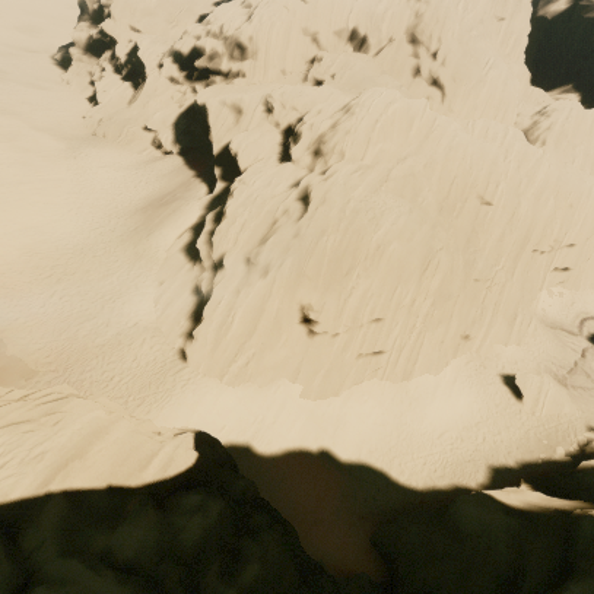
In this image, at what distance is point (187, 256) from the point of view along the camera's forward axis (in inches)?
1360

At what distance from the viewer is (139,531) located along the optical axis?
12.5m

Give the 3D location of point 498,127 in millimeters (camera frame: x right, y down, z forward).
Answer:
(19083, -16014, 41472)

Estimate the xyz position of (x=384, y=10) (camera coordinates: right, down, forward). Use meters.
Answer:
(9.09, -29.43, 45.52)

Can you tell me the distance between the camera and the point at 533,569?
19.3 m

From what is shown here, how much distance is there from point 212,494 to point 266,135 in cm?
3176

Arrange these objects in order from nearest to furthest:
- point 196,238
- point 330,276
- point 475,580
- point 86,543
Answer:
point 86,543 → point 475,580 → point 330,276 → point 196,238

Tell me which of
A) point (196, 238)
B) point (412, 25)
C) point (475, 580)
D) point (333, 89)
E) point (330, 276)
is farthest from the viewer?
point (412, 25)

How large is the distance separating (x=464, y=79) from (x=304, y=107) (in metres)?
17.9

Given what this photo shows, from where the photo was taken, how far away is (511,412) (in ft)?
108

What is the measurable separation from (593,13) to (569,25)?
2951mm

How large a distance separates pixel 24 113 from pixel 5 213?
22571 mm

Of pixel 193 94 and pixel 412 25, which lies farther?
pixel 193 94

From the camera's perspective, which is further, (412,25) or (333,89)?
(412,25)

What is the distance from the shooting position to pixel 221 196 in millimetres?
38400

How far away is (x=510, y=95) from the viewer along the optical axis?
45.5m

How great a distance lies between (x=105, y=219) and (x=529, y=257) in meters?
37.6

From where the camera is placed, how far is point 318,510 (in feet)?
81.2

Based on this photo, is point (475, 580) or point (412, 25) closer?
point (475, 580)

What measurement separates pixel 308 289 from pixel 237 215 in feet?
26.0

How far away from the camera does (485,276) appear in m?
35.3

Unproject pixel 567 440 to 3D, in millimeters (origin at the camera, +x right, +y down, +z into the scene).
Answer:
(18448, 9674, 30742)

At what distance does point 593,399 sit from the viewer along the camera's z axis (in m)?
34.4
